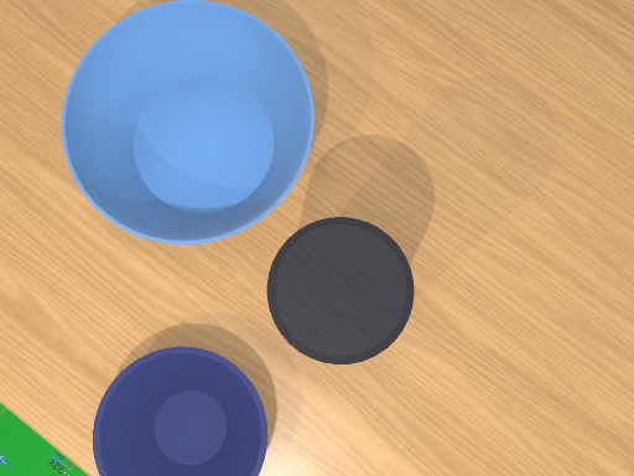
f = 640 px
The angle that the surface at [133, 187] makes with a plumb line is 32 deg.
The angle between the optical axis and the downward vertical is 8 deg.
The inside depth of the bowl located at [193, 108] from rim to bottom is 0.05 m.
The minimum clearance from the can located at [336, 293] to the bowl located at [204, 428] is 0.04 m.
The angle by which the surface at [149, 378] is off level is 51 deg.
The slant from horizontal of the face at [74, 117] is 72 deg.
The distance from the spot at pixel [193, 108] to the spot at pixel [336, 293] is 0.19 m.
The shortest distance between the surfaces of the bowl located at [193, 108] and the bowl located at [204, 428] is 0.06 m.
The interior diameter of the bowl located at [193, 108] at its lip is 0.14 m.
